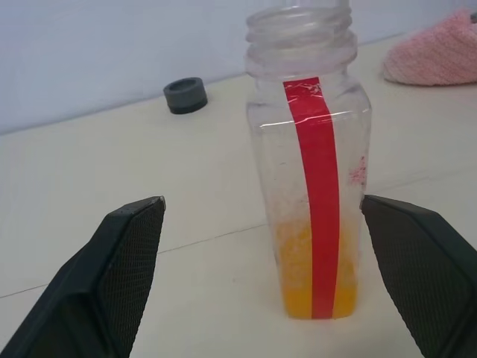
So how far away from us is the red label strip in this picture (mm)? Digits only.
Answer:
102
Give me the range from the camera to the cap seen at (186, 96). Measure in mm. Digits only.
Answer:
444
What's the grasp width for the cap seen at (186, 96) (mm)? Digits only.
Answer:
61
